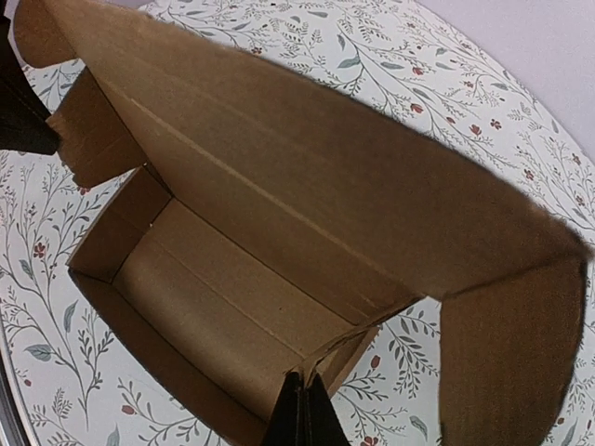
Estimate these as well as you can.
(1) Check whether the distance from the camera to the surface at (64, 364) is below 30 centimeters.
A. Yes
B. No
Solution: A
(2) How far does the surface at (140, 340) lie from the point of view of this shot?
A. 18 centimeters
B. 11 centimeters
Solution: A
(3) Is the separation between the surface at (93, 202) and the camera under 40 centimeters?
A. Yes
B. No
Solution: A
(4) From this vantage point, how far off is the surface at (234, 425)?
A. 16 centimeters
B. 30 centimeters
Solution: A
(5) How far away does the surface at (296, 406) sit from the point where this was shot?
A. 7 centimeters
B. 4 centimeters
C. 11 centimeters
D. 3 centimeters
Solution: A
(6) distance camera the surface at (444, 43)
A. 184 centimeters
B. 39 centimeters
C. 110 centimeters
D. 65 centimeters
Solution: B
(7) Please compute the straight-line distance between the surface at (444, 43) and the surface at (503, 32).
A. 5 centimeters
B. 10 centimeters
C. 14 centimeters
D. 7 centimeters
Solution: B
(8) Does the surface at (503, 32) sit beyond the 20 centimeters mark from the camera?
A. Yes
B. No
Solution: A
